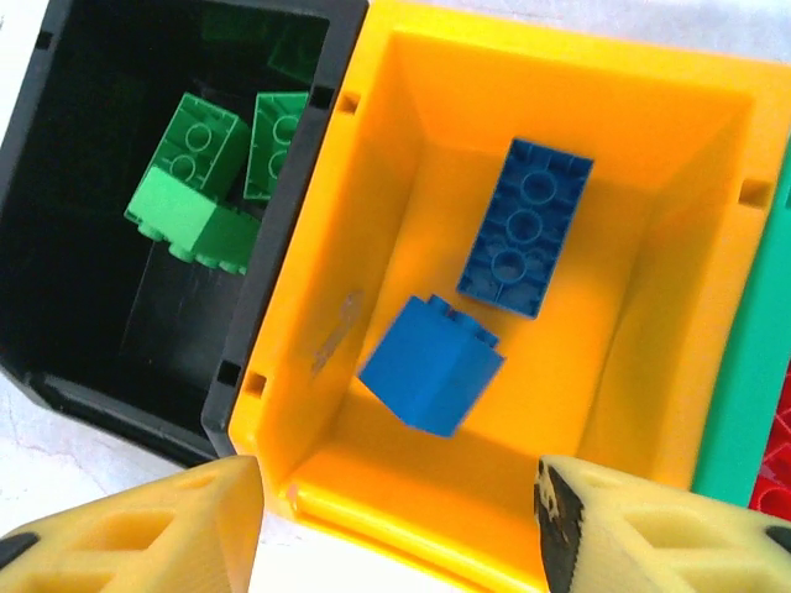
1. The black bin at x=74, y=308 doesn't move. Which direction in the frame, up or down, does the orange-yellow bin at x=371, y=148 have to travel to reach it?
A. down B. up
A
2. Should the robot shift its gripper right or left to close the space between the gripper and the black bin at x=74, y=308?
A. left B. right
A
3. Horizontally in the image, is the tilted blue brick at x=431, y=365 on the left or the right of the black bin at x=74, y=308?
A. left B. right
B
